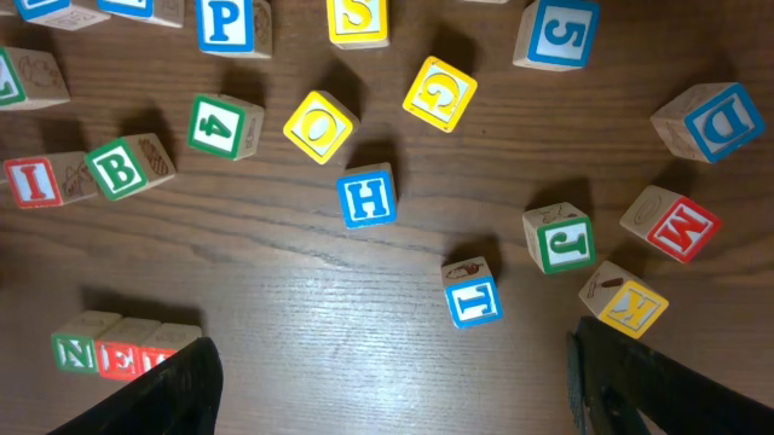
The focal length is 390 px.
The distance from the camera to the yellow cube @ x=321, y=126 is 0.21 metres.
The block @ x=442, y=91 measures 0.03 metres across.
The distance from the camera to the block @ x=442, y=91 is 0.20 metres.
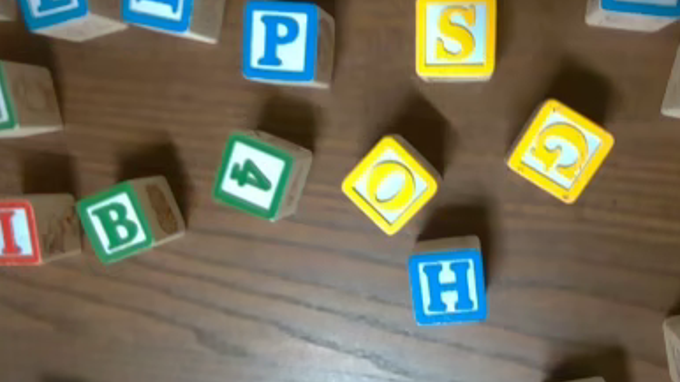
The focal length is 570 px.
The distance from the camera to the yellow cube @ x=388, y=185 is 0.23 metres.
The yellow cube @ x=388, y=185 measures 0.03 metres across.
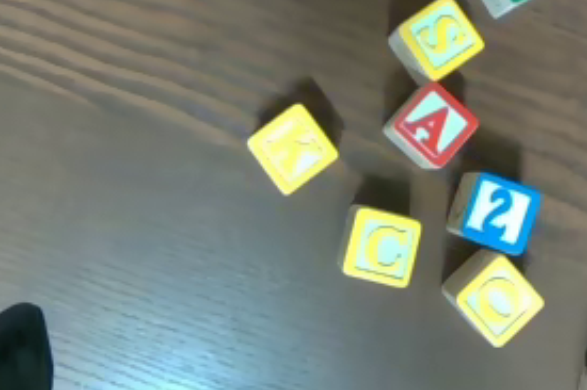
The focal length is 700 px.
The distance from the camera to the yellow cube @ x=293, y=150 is 0.31 metres.
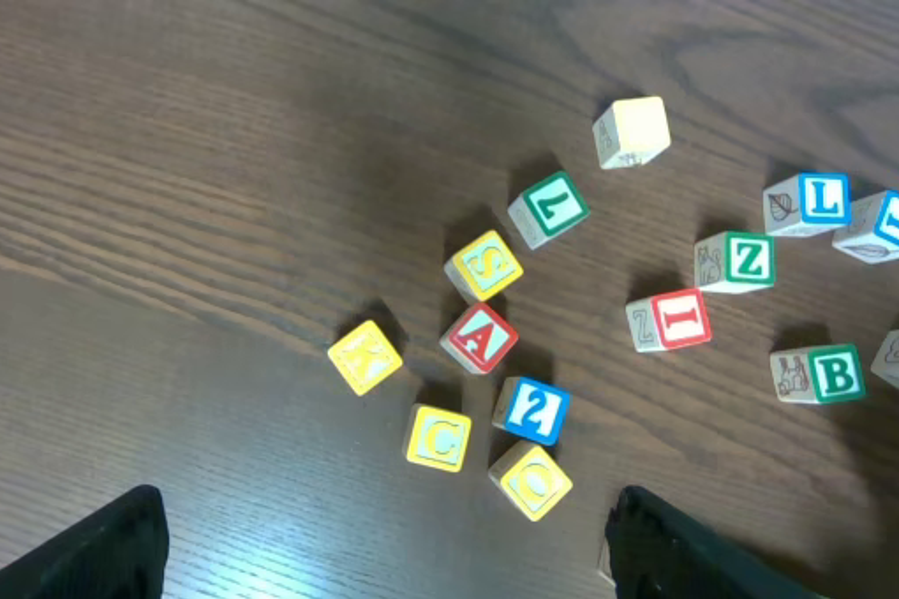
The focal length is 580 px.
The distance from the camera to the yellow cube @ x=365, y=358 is 0.31 metres.
